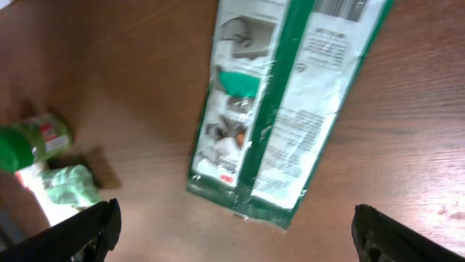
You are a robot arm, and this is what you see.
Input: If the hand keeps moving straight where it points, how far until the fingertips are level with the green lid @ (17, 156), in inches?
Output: The axial distance from the jaws to the green lid @ (17, 156) is 7.8 in.
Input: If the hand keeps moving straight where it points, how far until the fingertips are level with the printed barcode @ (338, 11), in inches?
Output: The axial distance from the jaws to the printed barcode @ (338, 11) is 5.8 in.
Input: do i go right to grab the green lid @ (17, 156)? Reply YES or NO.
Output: NO.
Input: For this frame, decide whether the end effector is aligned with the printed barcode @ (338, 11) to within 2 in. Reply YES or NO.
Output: NO.
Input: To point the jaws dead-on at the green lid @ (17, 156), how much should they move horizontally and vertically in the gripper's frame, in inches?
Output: The alignment correction needed for the green lid @ (17, 156) in the tool frame is 11.4 in to the left and 3.7 in down.
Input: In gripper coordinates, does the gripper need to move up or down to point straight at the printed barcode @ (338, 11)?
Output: For pointing at the printed barcode @ (338, 11), the required vertical shift in the gripper's frame is up.
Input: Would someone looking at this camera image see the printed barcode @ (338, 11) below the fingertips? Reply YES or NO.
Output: NO.
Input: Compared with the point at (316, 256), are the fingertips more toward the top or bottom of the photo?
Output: The fingertips are closer to the top edge than the point at (316, 256).
